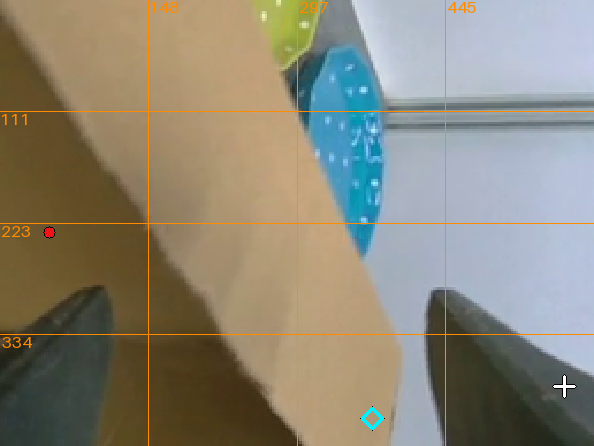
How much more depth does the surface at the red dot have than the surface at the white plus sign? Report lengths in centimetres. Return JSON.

{"result_cm": 15.5}

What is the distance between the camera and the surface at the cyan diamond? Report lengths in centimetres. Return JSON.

{"result_cm": 24.1}

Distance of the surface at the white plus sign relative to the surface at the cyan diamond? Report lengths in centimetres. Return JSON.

{"result_cm": 15.2}

